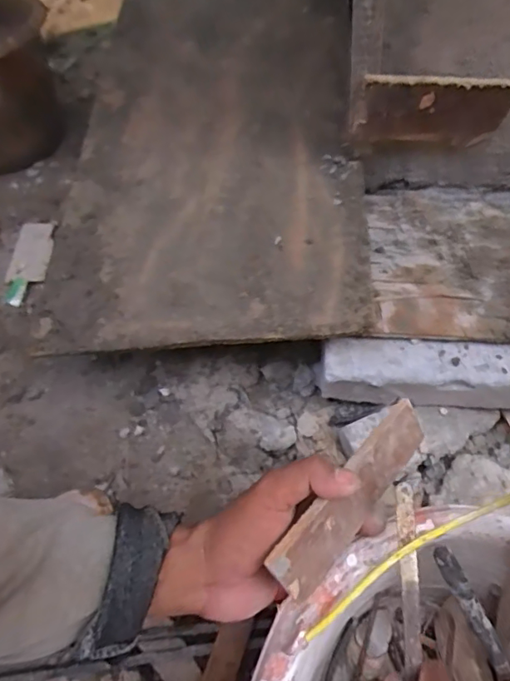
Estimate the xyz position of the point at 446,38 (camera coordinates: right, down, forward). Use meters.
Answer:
(0.193, -0.304, 0.461)

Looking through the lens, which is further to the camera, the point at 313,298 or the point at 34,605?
the point at 313,298

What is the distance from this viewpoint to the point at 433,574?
449mm

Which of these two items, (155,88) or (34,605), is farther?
(155,88)

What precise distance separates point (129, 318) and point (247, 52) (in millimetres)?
446

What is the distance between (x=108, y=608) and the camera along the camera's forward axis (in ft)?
0.977

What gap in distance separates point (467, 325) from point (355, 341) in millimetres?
126

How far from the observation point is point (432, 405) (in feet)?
1.879

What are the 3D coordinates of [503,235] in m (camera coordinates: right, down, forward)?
(0.320, -0.136, 0.592)

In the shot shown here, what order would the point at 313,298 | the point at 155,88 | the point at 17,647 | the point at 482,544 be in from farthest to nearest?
the point at 155,88 > the point at 313,298 > the point at 482,544 > the point at 17,647

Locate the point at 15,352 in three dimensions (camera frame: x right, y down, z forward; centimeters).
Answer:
(-31.1, 1.2, 69.7)

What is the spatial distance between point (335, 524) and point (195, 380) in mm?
329

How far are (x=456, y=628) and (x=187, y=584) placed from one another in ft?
0.825

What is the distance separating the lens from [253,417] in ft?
2.004

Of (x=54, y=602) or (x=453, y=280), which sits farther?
(x=453, y=280)

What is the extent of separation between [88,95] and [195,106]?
272mm

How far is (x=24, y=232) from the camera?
29.46 inches

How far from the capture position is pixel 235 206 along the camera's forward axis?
59.3cm

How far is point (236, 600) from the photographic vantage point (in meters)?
0.324

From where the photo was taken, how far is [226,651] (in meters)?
0.494

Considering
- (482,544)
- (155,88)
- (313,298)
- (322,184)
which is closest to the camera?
(482,544)

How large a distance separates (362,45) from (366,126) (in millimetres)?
92

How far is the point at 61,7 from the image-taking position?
97.5cm
